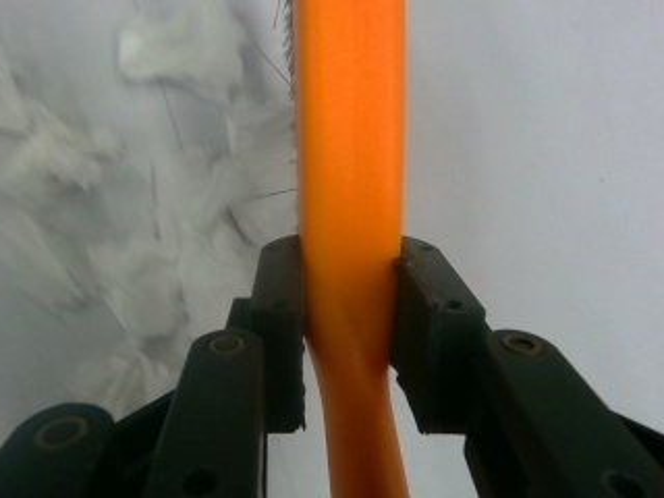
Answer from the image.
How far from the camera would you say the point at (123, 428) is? Depth: 6.2 cm.
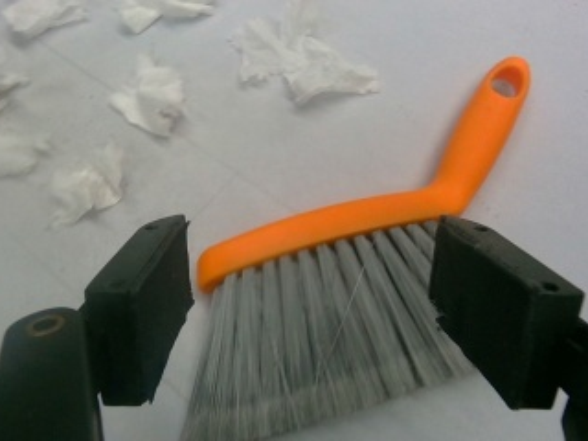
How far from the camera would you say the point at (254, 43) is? Depth: 23.1 cm.
